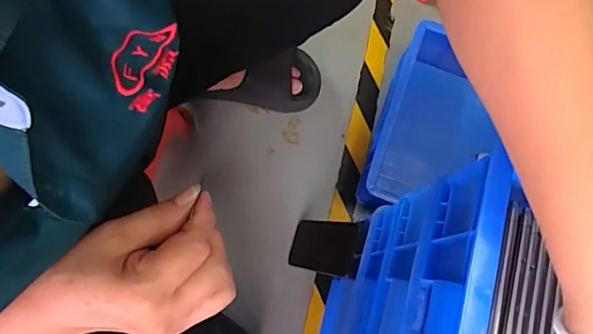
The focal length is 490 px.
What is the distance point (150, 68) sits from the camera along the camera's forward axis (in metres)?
0.279

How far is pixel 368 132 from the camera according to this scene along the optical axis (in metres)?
0.856

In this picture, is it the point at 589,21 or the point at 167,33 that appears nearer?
the point at 589,21

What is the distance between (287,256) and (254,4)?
16.83 inches

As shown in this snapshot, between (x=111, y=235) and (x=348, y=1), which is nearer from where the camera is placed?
(x=111, y=235)

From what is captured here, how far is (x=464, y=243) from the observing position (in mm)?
372

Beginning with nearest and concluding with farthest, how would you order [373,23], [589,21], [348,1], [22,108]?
[22,108] → [589,21] → [348,1] → [373,23]

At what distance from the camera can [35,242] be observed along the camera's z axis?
0.276 m

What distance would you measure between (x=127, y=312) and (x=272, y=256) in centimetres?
50.4

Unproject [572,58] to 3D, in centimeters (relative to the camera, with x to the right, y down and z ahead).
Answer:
(12.9, -5.1, 22.8)

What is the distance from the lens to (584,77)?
9.02 inches

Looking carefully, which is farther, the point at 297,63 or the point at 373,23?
the point at 373,23

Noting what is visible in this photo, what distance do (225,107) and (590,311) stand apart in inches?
25.87

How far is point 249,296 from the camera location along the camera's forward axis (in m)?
0.764

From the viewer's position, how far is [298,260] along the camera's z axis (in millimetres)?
753

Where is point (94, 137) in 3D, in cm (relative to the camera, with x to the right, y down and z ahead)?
(-11.0, -1.6, 26.5)

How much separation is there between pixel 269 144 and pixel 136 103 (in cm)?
53.5

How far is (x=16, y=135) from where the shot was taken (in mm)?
192

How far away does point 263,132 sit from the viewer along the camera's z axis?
2.706 ft

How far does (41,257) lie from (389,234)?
0.357m

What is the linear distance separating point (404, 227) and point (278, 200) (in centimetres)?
33.9

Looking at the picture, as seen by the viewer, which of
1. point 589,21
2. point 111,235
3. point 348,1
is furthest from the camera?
point 348,1

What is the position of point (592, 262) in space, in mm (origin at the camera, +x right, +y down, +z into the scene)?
(152, 49, 250)
